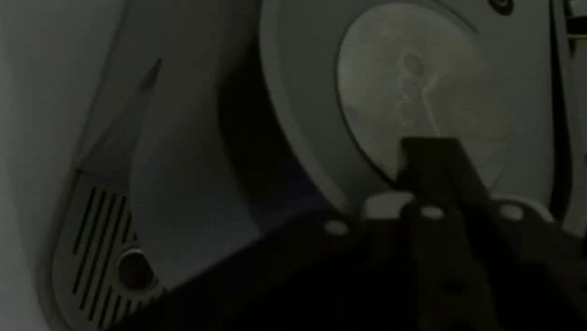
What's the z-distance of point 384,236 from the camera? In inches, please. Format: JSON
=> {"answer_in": 5.1}
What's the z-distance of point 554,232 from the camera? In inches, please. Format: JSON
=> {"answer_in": 4.8}
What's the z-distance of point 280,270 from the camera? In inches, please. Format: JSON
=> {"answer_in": 4.3}
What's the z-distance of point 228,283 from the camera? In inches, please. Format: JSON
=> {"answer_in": 4.2}
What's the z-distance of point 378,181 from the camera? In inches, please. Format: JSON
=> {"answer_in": 7.0}
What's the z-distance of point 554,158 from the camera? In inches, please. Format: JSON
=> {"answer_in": 8.6}
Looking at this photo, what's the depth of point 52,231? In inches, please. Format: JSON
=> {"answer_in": 17.2}
